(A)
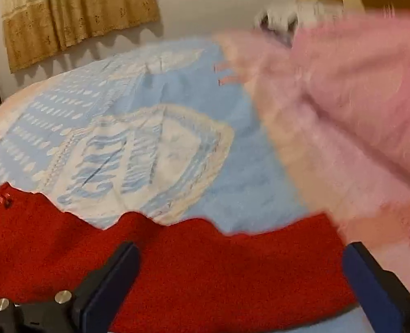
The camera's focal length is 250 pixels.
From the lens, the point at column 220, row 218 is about 10.2 in away.
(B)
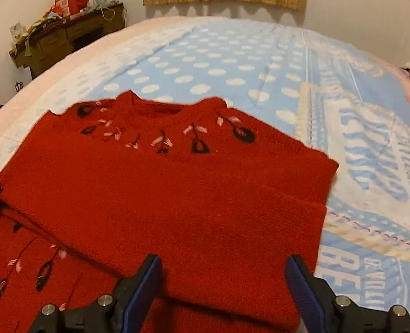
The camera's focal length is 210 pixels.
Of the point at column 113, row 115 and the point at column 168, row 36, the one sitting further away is the point at column 168, row 36.
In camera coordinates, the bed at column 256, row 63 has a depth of 15.7 in.
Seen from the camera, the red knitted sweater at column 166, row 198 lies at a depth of 6.2 in.
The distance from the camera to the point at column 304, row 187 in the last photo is 6.7 in.
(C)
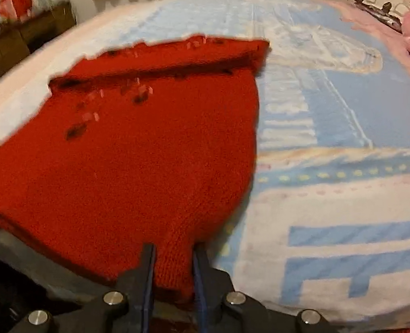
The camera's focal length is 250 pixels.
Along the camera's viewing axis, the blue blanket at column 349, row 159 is 6.9 in out.
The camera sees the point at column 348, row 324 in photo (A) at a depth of 5.0 in.
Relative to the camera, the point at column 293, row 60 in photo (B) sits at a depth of 17.0 in.
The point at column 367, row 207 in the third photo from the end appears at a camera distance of 8.7 in.
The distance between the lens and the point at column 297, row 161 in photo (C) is 7.1 in.
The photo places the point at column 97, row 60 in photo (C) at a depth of 18.2 in.
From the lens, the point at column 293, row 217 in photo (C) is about 5.8 in away.
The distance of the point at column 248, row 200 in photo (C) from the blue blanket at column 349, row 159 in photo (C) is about 3.6 in.
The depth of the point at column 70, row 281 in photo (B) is 4.6 in.
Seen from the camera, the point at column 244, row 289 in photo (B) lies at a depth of 4.1 in.
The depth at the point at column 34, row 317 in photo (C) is 2.0 in.
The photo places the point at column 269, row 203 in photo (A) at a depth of 10.3 in.
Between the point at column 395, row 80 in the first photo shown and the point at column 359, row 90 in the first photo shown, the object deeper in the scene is the point at column 359, row 90 in the first photo shown.
